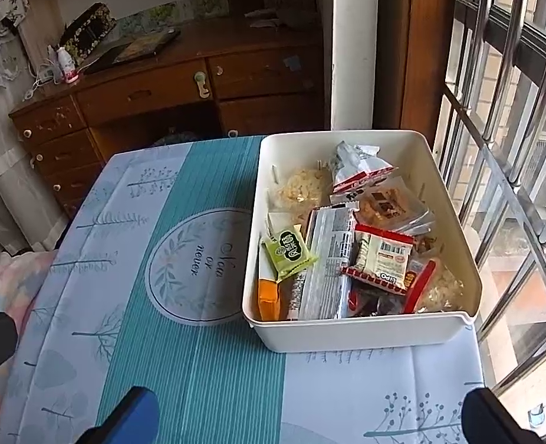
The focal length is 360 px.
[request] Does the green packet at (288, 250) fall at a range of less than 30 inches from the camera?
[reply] yes
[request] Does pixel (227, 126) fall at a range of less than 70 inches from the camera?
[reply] yes
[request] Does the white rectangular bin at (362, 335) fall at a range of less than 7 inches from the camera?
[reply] no
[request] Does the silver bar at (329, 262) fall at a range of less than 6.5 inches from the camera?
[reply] no
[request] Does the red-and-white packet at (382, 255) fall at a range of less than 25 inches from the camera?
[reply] yes
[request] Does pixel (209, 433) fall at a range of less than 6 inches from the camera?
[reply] no
